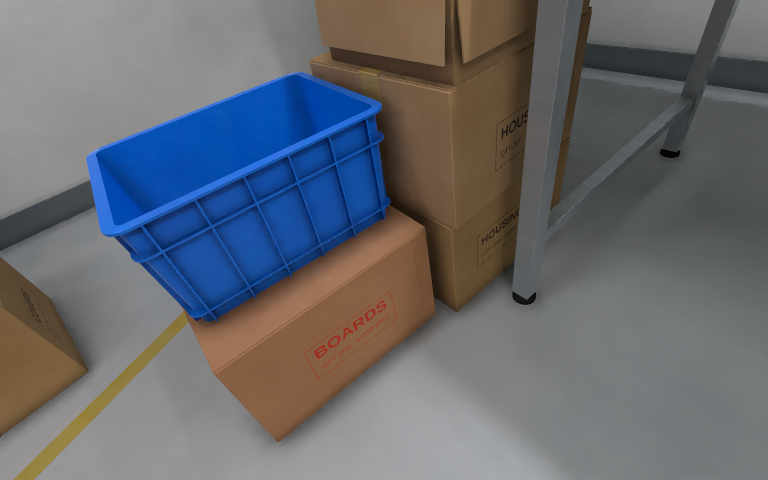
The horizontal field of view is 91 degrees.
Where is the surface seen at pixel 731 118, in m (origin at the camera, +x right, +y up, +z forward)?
(1.154, 0.403, 1.254)

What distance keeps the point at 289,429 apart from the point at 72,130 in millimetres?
1421

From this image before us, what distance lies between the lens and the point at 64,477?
742mm

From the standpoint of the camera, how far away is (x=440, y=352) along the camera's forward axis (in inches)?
31.68

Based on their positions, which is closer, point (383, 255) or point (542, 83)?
point (542, 83)

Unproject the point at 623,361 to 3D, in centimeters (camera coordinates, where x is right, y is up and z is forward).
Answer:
(46.0, -23.3, 72.6)

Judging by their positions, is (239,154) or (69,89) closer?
(239,154)

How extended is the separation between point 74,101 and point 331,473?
5.091 ft

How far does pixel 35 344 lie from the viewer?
2.686ft

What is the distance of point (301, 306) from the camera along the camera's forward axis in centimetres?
60.7

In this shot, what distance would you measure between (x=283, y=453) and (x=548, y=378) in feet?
1.71

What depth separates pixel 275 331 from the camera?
0.58 meters

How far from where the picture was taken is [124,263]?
4.024ft

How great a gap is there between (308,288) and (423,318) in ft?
1.05

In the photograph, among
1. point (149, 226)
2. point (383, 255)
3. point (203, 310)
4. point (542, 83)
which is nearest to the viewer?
point (149, 226)

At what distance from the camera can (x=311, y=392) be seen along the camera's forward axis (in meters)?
0.71

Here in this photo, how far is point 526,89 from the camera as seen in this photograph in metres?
0.65

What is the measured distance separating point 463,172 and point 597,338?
1.502ft

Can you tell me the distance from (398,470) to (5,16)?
1.72 meters

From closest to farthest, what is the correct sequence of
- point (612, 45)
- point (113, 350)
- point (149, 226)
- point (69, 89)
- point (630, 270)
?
1. point (149, 226)
2. point (630, 270)
3. point (113, 350)
4. point (69, 89)
5. point (612, 45)

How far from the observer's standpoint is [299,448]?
0.71m

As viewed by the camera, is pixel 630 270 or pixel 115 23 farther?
pixel 115 23

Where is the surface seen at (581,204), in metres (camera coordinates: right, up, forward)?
(0.426, 0.077, 0.814)
